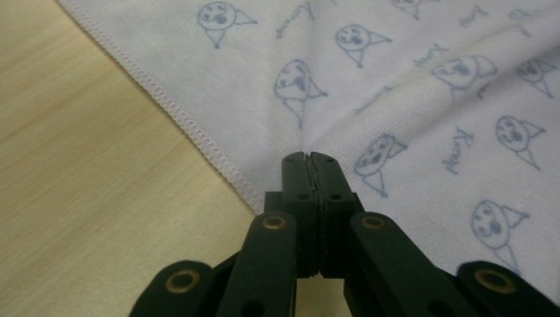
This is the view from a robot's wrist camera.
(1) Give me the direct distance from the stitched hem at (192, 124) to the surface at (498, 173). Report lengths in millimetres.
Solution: 139 mm
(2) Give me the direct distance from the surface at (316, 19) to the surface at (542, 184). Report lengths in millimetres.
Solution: 138 mm
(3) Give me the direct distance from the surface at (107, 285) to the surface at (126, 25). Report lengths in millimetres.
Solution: 108 mm
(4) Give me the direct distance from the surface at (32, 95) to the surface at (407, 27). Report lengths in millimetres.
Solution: 194 mm
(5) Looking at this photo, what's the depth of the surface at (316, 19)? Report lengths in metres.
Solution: 0.156 m
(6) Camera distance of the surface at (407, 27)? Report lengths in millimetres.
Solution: 168 mm
